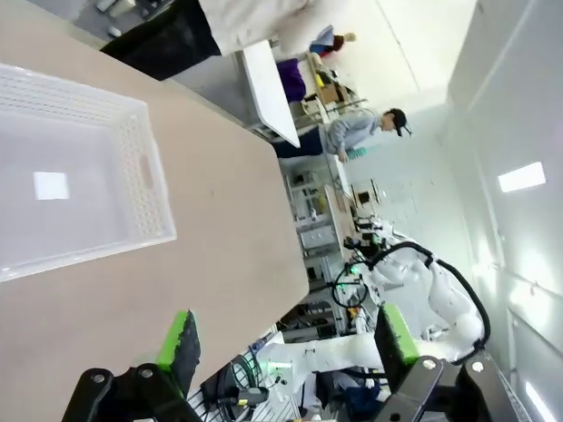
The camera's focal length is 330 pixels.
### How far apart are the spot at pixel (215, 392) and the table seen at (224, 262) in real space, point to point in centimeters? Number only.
34.7

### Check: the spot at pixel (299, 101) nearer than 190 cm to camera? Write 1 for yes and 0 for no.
0

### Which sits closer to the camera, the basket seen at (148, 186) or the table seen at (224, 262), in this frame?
basket

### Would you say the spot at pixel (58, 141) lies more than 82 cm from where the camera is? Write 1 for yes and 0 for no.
0

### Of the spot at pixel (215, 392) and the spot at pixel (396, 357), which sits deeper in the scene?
spot at pixel (215, 392)

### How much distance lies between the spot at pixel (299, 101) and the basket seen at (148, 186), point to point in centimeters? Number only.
373.9

